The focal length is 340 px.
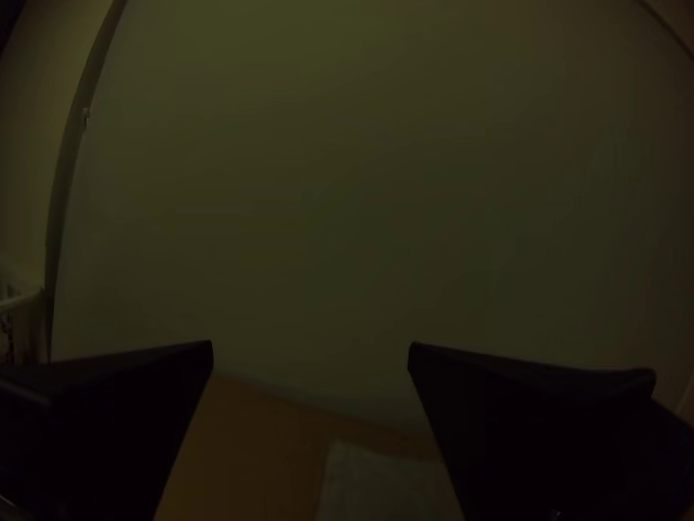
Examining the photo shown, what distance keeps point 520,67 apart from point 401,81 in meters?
0.242

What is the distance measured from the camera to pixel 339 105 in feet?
1.617

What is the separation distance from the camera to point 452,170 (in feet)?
1.666

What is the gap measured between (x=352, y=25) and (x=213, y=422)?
0.660 m

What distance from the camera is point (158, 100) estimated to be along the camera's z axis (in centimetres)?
48.6

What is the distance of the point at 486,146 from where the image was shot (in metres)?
0.502

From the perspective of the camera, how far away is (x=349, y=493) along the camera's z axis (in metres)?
0.338

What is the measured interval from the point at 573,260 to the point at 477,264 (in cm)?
21.6

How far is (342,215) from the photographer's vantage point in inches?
20.36

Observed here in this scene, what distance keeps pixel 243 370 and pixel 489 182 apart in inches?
20.93

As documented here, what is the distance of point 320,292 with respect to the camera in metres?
0.533

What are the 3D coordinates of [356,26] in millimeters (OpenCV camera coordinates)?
(27, -401, 471)

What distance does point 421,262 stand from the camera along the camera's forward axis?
52.7 cm

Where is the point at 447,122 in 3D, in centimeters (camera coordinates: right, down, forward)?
(16.9, -22.5, 49.7)

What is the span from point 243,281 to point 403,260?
0.261 meters

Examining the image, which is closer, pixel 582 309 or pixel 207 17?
pixel 207 17

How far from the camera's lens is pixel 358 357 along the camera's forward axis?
21.52 inches

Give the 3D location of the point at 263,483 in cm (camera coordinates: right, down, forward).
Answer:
(-9.0, 26.0, 31.5)

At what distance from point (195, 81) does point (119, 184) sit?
24.1 cm
